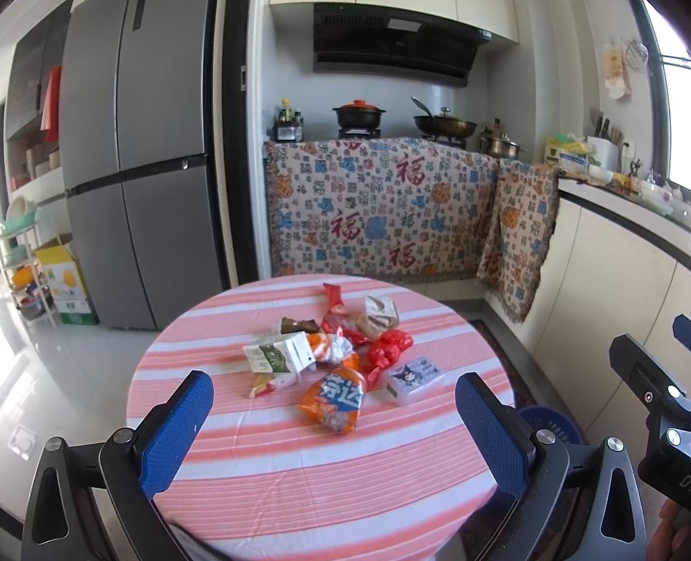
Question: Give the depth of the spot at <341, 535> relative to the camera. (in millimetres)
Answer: 216 mm

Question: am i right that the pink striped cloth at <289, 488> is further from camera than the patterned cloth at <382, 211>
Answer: no

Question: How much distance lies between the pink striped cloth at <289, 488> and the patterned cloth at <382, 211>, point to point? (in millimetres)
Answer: 997 mm

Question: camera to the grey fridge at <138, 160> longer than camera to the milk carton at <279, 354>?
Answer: yes

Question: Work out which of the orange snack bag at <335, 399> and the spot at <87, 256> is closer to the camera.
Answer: the orange snack bag at <335, 399>

